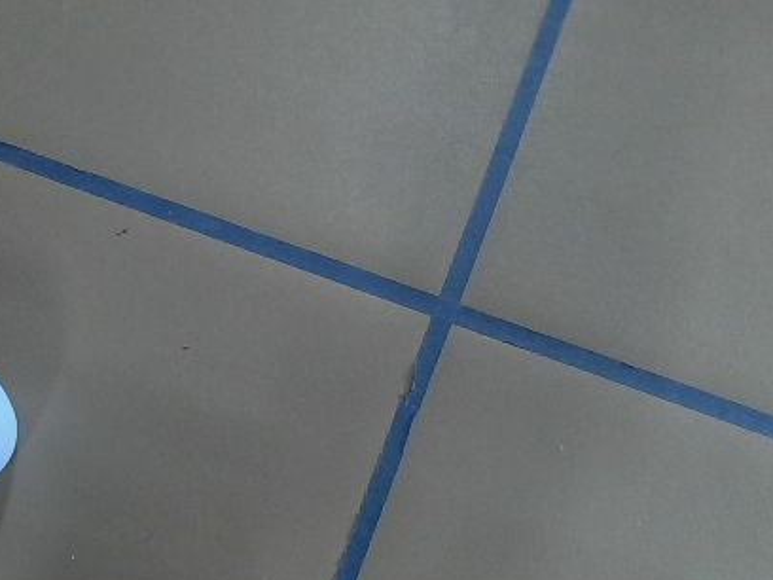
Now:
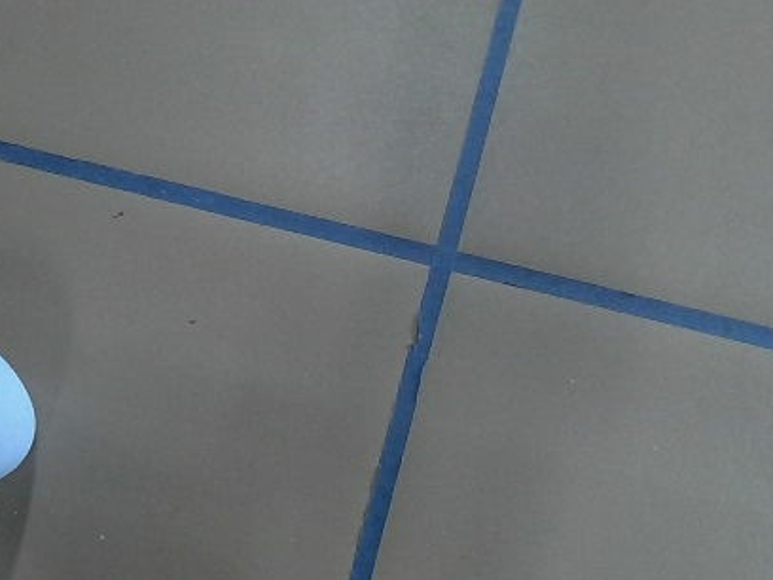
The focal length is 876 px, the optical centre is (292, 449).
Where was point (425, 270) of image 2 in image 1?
[425, 319]
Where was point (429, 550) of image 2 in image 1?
out of view
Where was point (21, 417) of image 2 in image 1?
[1, 431]
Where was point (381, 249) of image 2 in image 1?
[384, 294]
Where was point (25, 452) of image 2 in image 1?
[2, 466]
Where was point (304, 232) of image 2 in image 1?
[307, 268]
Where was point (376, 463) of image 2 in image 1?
[356, 510]
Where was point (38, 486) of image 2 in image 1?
[13, 501]
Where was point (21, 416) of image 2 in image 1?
[1, 430]
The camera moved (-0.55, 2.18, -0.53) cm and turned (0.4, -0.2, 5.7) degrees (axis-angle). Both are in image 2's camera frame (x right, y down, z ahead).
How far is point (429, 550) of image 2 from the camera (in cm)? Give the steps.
Same point in image 1: out of view, so can't triangulate
Estimated depth ≈ 40.6 cm
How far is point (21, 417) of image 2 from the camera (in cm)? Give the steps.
Same point in image 1: (1, 431)
Lens distortion: small
Corrected for the turn = (1, 431) rotated by (-0.4, 0.2, -5.7) degrees = (4, 466)
Parallax in y = 466 - 417 = 49 px
Pixels from centre = 466 - 449 = 17 px
Depth = (focal length * move down - pixels from centre * move ahead) / parallax = (876 * 2.18 - 17 * (-0.53)) / 49 = (1909.68 - (-9.01)) / 49 = 1918.69 / 49 = 39.2 cm
